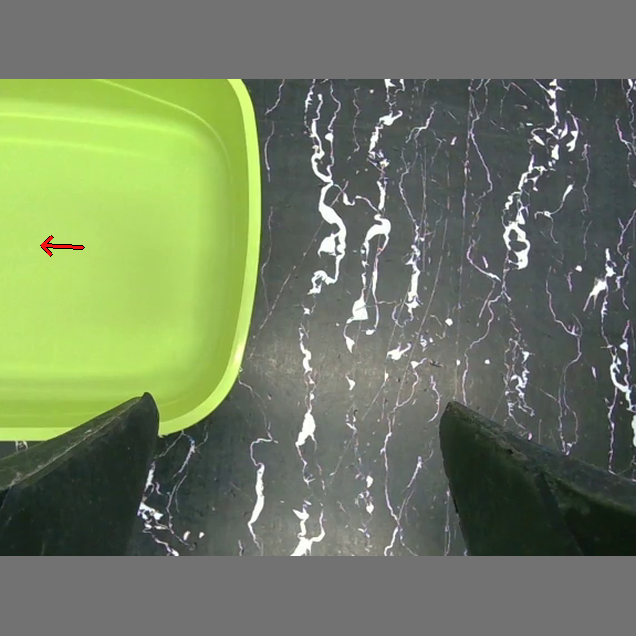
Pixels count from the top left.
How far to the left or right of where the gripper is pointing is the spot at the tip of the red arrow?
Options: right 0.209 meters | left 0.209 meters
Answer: left 0.209 meters
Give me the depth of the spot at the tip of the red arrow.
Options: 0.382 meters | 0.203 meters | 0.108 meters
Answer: 0.382 meters
